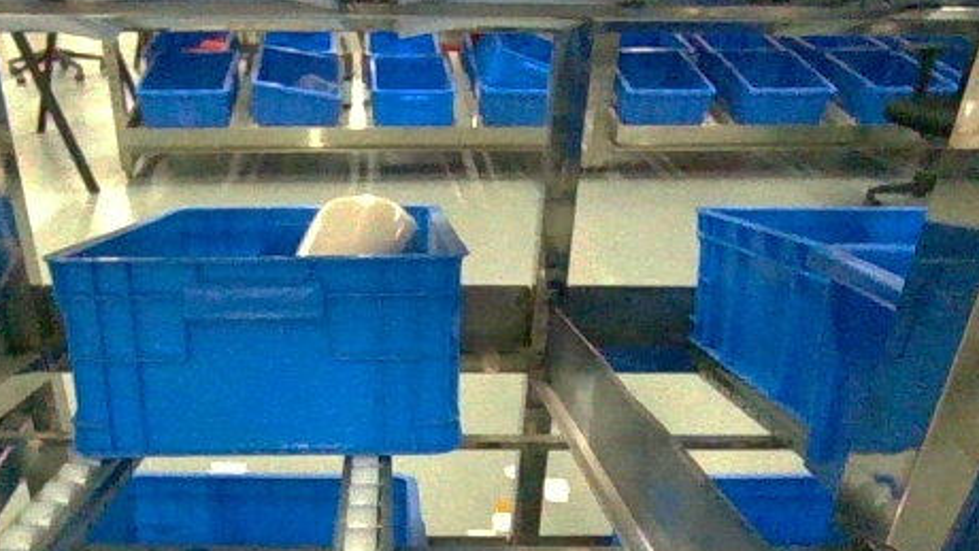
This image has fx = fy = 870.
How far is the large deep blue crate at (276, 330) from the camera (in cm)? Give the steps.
Actual size ~ 30.0 cm
Edge pixels: (70, 334), (459, 328)
Size in the image = sqrt((459 - 70)**2 + (334 - 328)**2) = 389 px
Depth = focal length * actual size / size in the image = 870 * 30.0 / 389 = 67.1 cm
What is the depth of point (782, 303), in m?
0.799
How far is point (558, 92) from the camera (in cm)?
95.8
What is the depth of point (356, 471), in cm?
68.7
